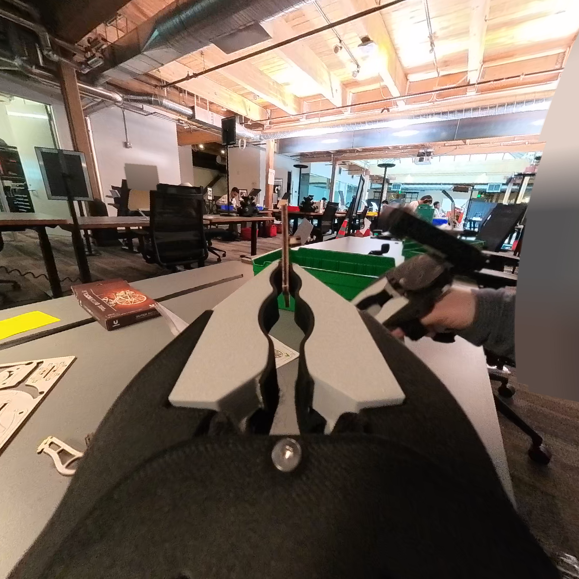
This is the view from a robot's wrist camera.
[INFO] camera distance difference pixel (507, 49) vs pixel (71, 406): 141 inches.
[INFO] the grey table at pixel (125, 350) vs the thin wooden strip at pixel (285, 251) nearer: The thin wooden strip.
[INFO] closer to camera (pixel (308, 427) vs pixel (500, 417)): Pixel (308, 427).
[INFO] lens-to-pixel (20, 83) distance: 156 inches.
